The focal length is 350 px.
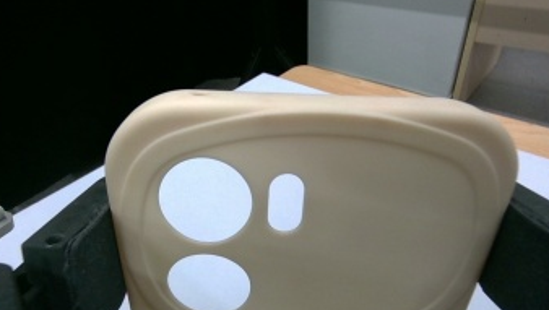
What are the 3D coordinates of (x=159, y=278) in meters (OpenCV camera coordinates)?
(-0.025, 0.027, 0.076)

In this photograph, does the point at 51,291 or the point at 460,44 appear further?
the point at 460,44

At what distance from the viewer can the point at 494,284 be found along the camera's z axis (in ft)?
0.26

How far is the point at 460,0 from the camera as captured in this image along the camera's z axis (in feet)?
4.18

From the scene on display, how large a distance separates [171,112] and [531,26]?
4.919 ft

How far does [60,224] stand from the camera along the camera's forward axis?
65mm

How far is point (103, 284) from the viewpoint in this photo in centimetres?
6.9

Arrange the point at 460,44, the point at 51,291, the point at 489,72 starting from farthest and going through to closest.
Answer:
the point at 489,72, the point at 460,44, the point at 51,291

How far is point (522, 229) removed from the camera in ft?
0.23

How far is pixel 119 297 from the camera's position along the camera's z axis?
0.247ft

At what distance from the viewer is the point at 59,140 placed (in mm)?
1013

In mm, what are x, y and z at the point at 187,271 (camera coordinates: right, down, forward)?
(-75, 100, 299)

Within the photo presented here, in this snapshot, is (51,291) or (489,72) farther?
(489,72)

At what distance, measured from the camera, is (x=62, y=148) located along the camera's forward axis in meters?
1.03

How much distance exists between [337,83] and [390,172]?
527 millimetres

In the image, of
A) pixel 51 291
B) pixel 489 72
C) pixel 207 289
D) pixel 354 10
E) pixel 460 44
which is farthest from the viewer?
pixel 489 72

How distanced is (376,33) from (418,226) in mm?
1621

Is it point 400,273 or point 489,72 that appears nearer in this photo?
point 400,273

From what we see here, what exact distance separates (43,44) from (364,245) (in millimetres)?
1069

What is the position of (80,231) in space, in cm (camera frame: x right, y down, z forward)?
(-3.5, 1.4, 6.3)

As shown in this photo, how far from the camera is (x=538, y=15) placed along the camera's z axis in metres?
1.17

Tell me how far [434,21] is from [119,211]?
1.54m
